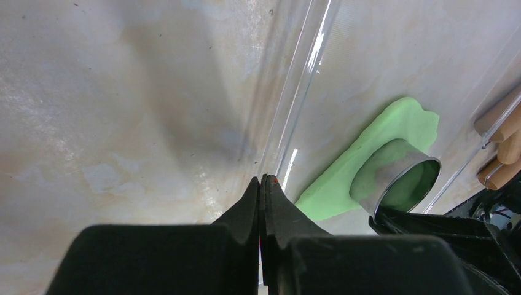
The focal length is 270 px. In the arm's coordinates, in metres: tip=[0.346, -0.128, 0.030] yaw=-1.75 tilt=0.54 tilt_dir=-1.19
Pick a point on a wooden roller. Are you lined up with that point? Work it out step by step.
Wooden roller: at (509, 128)
Going straight down, the gripper lands at: (251, 163)
Gap right in the picture ≈ 0.292 m
Gap up in the picture ≈ -0.041 m (as if seen from straight overhead; perspective puts the point's pixel above the landing spot)
Picture right, in the arm's axes = (cos(yaw), sin(yaw)) = (cos(-1.75), sin(-1.75)) = (-0.178, -0.984)
Picture up, in the arm's axes = (-sin(yaw), cos(yaw)) = (0.984, -0.178)
Move = gap right · picture right + gap up · picture up = 0.292 · (-0.178, -0.984) + (-0.041) · (0.984, -0.178) = (-0.092, -0.280) m
New position = tip + move = (0.346, -0.128) + (-0.092, -0.280) = (0.254, -0.408) m
Distance to move = √((-0.092)² + (-0.280)²) = 0.295 m
Lined up (within 0.02 m)? 0.295 ≥ 0.02, so no
